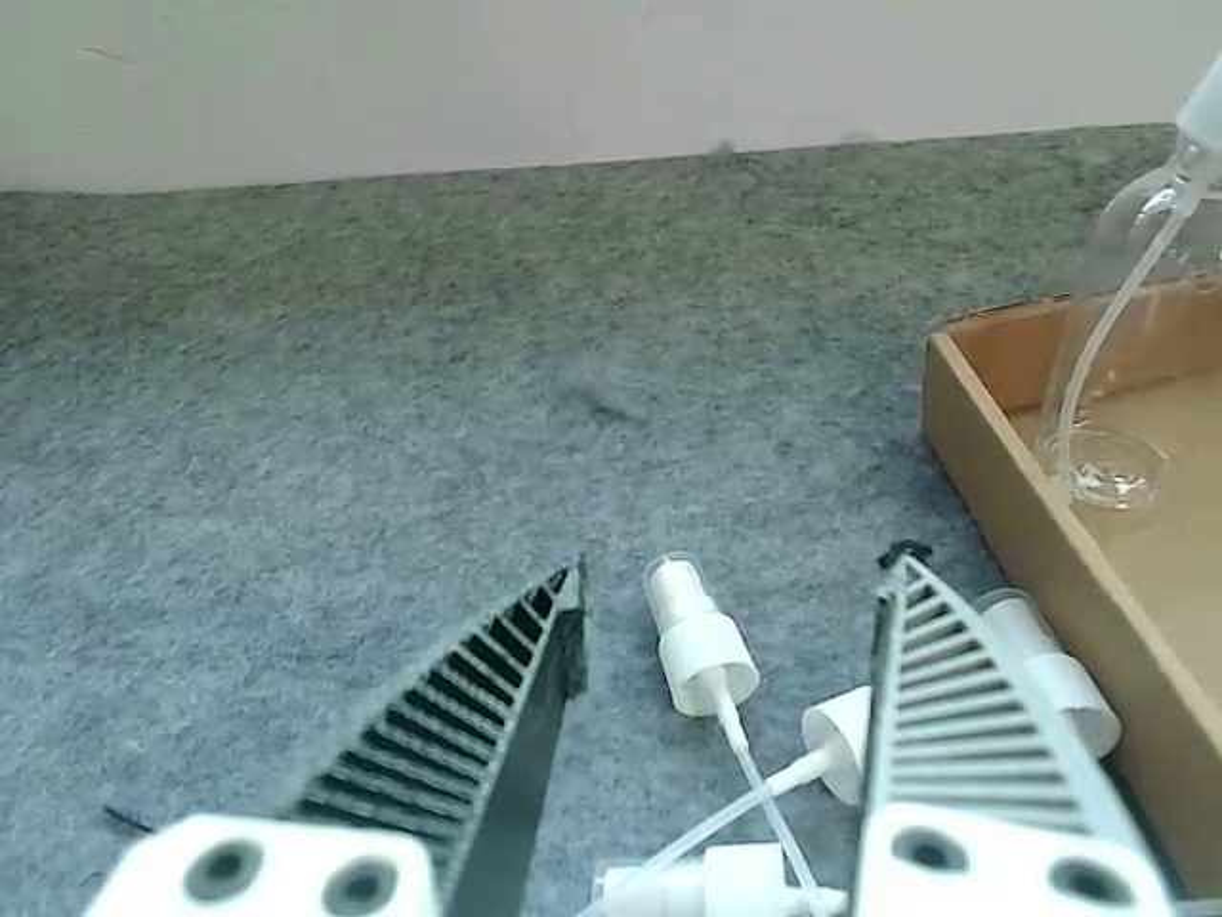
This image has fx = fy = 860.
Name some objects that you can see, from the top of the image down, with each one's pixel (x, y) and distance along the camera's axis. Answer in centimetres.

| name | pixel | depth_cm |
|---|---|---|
| clear plastic spray bottle | [1144, 314] | 21.3 |
| brown cardboard box | [1058, 514] | 20.4 |
| white spray pump | [709, 669] | 21.1 |
| white spray pump | [833, 730] | 19.5 |

